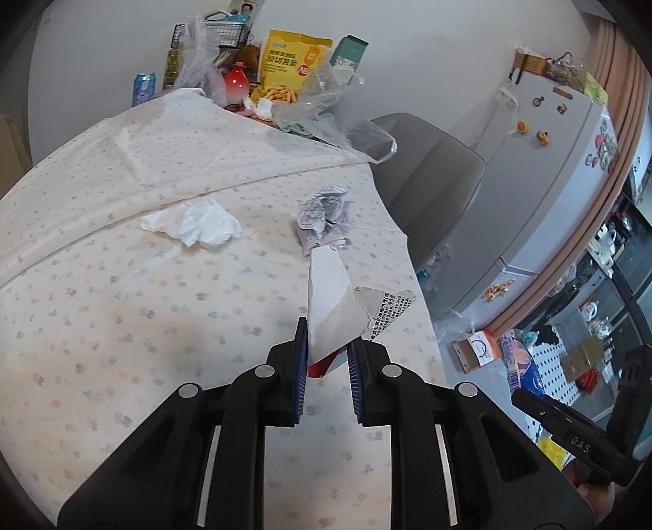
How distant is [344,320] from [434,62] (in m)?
1.166

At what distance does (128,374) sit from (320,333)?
0.144 metres

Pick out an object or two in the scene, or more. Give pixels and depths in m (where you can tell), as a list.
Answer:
- crumpled white tissue (196, 221): 0.205 m
- crumpled printed paper ball (324, 213): 0.256 m
- fridge (551, 164)
- cloth-covered table (121, 305): 0.151 m

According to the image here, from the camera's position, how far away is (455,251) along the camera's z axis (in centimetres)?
113.8

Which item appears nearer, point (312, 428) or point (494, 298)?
point (312, 428)

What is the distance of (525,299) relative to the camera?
106.2 cm

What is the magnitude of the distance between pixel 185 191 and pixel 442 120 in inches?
44.76

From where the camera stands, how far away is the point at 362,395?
70mm

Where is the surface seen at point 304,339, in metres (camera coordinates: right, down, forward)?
(-0.009, 0.033, 0.103)

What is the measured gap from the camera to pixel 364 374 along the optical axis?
3.10 inches

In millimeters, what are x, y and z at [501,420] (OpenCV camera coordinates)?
(49, 44, 46)

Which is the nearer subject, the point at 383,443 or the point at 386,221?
the point at 383,443

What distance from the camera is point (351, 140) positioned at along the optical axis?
1.737 feet

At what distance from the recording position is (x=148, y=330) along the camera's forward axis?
149 mm

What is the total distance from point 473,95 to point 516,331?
4.932 ft

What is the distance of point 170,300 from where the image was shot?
175mm

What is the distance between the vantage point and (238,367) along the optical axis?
0.523ft

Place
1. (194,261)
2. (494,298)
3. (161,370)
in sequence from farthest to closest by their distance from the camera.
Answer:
1. (494,298)
2. (194,261)
3. (161,370)
